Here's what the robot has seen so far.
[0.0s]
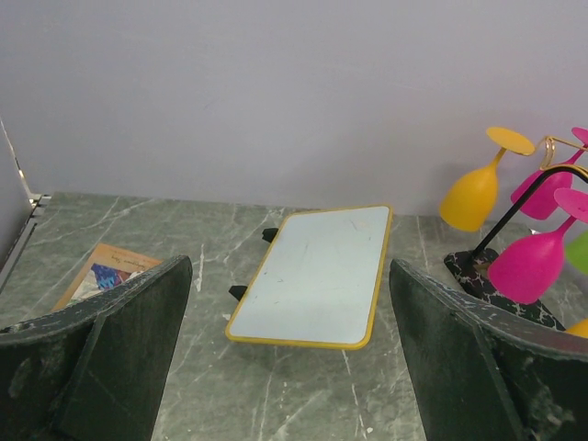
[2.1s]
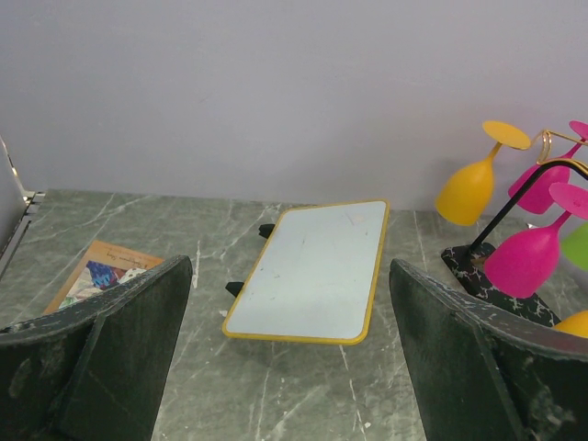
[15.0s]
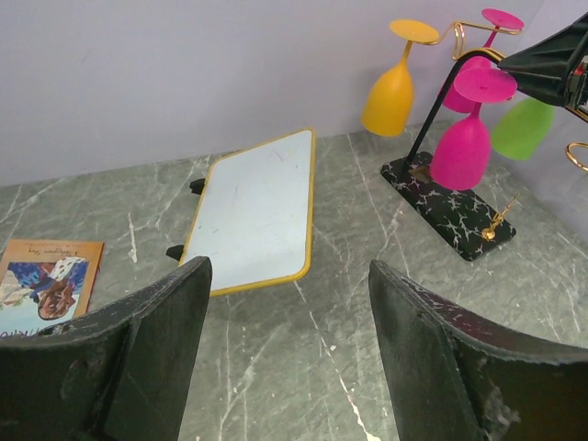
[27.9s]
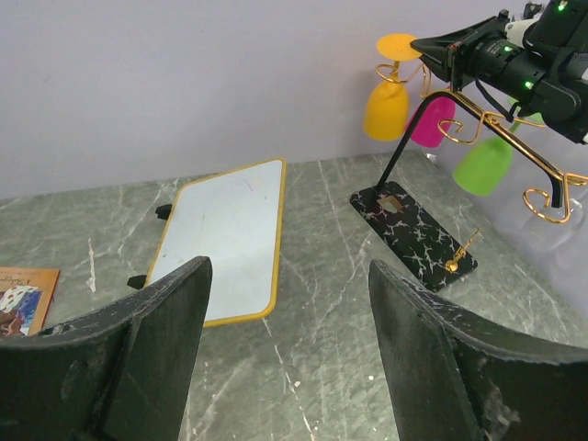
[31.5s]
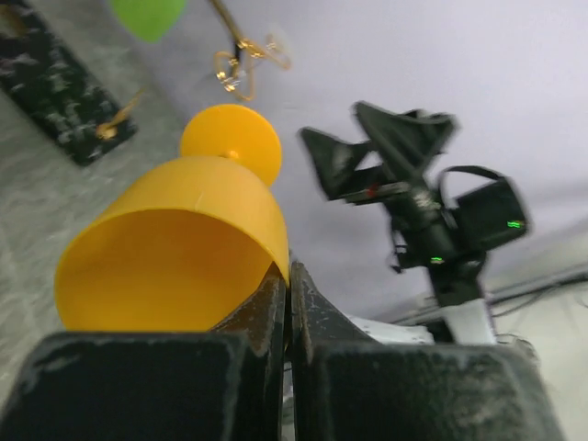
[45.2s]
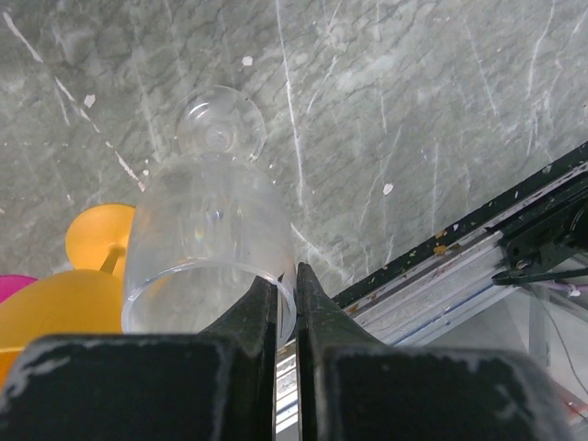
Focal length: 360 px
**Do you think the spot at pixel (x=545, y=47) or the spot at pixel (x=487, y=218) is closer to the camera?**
Pretty sure it's the spot at pixel (x=545, y=47).

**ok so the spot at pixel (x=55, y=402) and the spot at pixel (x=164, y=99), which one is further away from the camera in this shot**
That's the spot at pixel (x=164, y=99).

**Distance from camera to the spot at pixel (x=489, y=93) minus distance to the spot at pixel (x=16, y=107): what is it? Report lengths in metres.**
by 0.073 metres

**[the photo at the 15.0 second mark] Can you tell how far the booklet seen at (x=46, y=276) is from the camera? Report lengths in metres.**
The booklet seen at (x=46, y=276) sits about 0.510 metres away.

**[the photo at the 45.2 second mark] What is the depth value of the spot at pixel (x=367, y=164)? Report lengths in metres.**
It's about 0.309 metres away.

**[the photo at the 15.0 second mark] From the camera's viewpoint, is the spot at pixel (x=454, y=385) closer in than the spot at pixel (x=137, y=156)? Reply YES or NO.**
YES

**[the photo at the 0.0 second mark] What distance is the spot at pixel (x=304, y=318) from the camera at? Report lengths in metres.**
The spot at pixel (x=304, y=318) sits about 0.485 metres away.

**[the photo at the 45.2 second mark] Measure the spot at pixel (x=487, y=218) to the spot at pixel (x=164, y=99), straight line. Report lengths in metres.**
It's about 0.336 metres.

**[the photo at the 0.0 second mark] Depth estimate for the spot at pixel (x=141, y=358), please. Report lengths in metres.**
0.102 metres or so.

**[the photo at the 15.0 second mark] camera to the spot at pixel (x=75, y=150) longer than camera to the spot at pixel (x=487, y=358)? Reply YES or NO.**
YES

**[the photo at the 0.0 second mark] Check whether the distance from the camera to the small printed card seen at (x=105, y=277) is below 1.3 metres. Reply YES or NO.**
YES

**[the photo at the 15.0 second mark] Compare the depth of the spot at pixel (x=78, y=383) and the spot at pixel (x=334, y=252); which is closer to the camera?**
That would be the spot at pixel (x=78, y=383).

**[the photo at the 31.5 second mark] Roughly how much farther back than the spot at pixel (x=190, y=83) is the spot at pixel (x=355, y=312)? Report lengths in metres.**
by 0.168 metres

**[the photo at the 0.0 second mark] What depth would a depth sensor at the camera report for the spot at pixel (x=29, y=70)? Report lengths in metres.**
Somewhere near 0.519 metres.

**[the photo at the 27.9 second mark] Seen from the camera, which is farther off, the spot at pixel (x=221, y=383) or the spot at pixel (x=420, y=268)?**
The spot at pixel (x=420, y=268).

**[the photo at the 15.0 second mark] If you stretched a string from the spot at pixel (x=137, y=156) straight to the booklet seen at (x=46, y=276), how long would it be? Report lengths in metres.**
About 0.269 metres apart.

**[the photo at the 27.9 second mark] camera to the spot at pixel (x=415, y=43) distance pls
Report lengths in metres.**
Roughly 0.558 metres.

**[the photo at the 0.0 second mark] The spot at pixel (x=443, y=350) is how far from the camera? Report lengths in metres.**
Depth: 0.097 metres.

